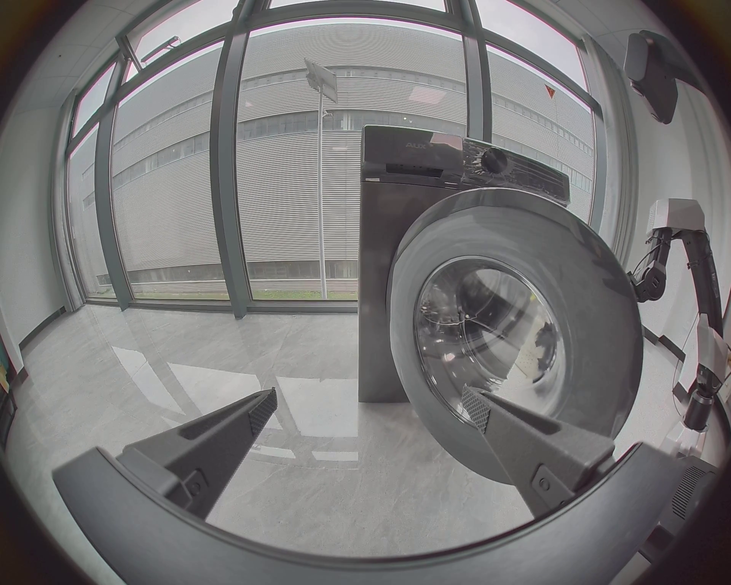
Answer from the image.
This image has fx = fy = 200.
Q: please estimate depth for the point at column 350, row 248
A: approximately 47.1 inches
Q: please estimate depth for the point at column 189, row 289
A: approximately 48.7 inches
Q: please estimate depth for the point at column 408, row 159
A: approximately 13.7 inches
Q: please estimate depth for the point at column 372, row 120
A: approximately 34.9 inches
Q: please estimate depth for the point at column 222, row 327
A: approximately 42.5 inches
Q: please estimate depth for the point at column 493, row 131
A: approximately 34.7 inches
